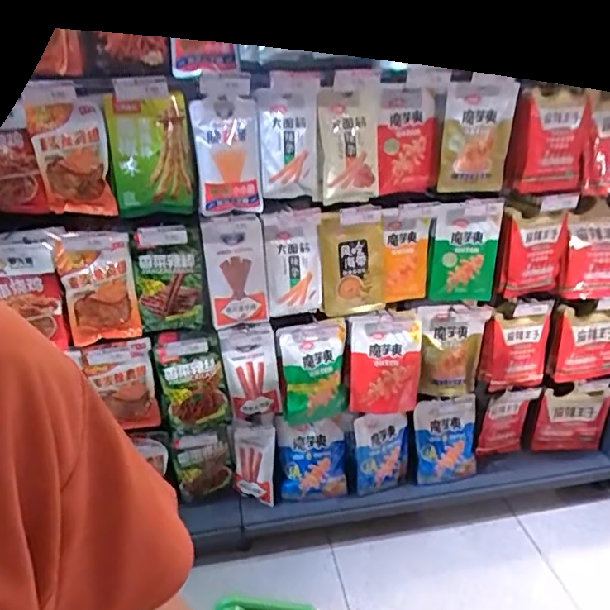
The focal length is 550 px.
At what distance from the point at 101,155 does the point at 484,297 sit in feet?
3.38

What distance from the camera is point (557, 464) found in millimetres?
1778

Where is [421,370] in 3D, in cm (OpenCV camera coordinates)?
(34.6, 19.4, 162.6)

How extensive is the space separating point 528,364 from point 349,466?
0.60 m

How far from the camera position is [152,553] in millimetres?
308

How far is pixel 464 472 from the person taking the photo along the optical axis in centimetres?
168.6

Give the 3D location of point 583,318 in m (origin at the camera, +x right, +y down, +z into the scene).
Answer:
(0.814, 0.040, 1.607)

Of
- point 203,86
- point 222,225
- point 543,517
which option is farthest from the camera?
point 543,517

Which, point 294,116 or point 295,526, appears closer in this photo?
point 294,116

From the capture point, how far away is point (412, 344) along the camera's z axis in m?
1.52

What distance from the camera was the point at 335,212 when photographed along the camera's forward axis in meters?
1.31

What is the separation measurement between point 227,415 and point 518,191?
978mm

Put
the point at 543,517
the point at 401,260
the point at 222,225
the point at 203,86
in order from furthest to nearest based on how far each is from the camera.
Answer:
the point at 543,517, the point at 401,260, the point at 222,225, the point at 203,86

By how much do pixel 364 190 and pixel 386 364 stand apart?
19.00 inches

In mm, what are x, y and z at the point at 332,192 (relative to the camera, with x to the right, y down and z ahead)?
(67, -275, 1337)

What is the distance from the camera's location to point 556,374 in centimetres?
170.7

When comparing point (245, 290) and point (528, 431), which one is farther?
point (528, 431)

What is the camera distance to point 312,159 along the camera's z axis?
1326 millimetres

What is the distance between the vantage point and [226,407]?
4.819 feet

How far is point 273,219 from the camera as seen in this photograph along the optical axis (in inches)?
51.87

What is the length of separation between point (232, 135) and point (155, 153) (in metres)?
0.18

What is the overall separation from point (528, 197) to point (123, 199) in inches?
39.90
